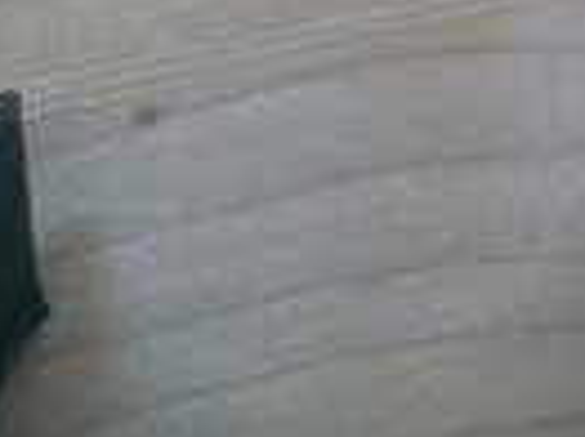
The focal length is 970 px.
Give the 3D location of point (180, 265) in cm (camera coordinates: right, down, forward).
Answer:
(-1.2, 0.5, 10.6)

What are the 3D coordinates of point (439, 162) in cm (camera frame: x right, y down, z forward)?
(1.7, -0.6, 11.0)

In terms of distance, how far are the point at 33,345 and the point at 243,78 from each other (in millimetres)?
38

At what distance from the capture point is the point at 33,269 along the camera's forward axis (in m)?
0.104

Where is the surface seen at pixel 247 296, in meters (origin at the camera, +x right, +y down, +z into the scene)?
(-0.005, 0.008, 0.105)

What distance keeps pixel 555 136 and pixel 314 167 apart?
0.092 ft

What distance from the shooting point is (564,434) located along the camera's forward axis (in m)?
0.099

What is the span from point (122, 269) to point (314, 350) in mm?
23

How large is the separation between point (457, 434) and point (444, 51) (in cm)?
4.5

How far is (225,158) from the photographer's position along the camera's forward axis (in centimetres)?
11.1

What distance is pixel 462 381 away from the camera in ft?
0.332

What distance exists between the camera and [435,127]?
11.2 centimetres

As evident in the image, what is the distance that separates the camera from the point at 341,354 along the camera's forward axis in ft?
0.336

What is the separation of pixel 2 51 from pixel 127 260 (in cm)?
3.2

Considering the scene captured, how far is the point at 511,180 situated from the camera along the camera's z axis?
10.9 cm

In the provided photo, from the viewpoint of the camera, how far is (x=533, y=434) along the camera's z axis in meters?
0.099

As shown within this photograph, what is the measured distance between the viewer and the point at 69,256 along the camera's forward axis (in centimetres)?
10.7

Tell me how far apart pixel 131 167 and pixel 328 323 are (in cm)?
2.9
